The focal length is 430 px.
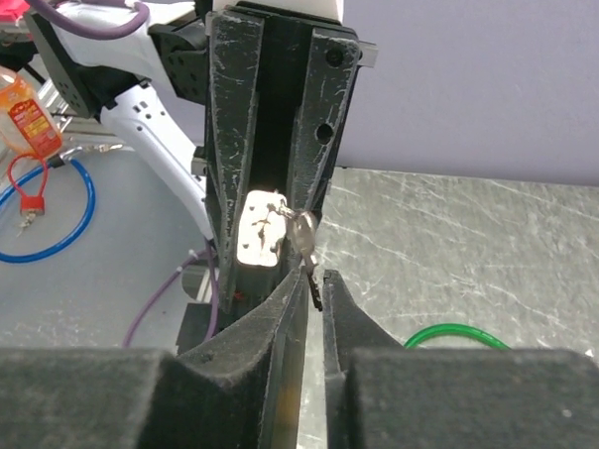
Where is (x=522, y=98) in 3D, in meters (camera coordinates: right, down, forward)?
(0.362, -0.205, 0.671)

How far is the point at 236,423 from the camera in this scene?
0.174ft

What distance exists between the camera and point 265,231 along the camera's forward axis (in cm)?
17.5

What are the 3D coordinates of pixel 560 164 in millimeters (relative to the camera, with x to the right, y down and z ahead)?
(486, -112, 762)

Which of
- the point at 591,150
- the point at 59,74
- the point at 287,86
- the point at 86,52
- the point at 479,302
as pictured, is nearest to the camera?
the point at 287,86

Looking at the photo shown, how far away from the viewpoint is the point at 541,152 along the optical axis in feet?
2.45

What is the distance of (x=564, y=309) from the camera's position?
1.971 ft

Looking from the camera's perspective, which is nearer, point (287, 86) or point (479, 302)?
point (287, 86)

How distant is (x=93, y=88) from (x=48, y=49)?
0.05 m

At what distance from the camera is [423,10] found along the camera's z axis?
0.59m

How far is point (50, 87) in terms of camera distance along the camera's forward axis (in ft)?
3.29

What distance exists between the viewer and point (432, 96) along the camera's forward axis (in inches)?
27.35

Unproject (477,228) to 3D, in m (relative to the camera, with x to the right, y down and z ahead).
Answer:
(0.299, 0.007, 0.701)

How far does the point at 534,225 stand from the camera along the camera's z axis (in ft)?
2.29

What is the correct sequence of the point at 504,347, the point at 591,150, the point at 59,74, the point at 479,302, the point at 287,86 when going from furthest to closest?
the point at 591,150 → the point at 479,302 → the point at 504,347 → the point at 59,74 → the point at 287,86

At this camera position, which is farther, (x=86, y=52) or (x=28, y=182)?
(x=28, y=182)

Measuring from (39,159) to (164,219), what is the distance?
0.957 ft

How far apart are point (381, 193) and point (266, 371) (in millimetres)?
714

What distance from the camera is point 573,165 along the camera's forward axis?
0.76 metres

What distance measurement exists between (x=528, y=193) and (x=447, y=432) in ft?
2.70

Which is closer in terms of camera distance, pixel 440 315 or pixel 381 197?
pixel 440 315

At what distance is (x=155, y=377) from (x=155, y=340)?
24.40 inches

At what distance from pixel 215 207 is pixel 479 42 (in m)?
0.56
